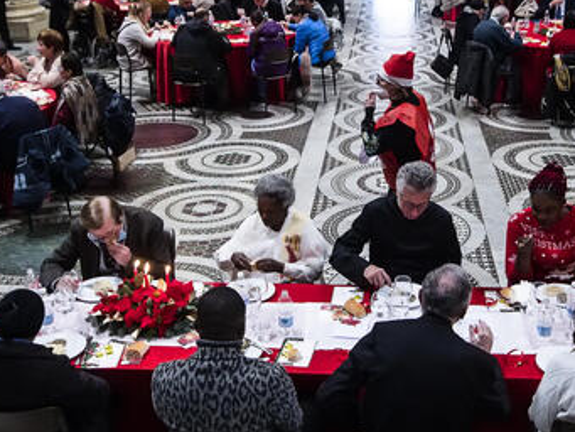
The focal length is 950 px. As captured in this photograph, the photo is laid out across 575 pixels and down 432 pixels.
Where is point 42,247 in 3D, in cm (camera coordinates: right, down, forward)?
(-164, 20, 666)

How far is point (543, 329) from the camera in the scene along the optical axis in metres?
3.68

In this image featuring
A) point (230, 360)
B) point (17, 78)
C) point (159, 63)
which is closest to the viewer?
point (230, 360)

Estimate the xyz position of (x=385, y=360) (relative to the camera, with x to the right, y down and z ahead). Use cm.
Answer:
(33, 48, 317)

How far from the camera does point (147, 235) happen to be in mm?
4578

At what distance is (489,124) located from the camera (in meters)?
9.17

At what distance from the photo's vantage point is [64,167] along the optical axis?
6674 mm

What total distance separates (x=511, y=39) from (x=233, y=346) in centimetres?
695

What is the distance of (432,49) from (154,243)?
9.17 m

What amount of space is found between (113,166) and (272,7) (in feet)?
14.5

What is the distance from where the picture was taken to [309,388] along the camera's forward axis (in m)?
3.60

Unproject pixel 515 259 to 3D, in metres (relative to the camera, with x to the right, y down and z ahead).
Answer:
(1.06, 0.20, 4.36)

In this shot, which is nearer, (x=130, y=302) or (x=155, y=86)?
(x=130, y=302)

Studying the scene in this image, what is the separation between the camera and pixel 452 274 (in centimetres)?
324

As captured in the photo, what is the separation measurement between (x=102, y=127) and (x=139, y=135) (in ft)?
4.37

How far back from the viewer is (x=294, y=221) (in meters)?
4.62

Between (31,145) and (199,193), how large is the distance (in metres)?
1.46

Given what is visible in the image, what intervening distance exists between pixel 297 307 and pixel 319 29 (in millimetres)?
6558

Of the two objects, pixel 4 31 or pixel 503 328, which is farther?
pixel 4 31

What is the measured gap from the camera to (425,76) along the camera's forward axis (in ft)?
37.1

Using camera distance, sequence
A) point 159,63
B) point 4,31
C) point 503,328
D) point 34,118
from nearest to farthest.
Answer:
1. point 503,328
2. point 34,118
3. point 159,63
4. point 4,31

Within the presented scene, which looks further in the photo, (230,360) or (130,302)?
(130,302)

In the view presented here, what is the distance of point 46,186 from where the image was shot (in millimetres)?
6576
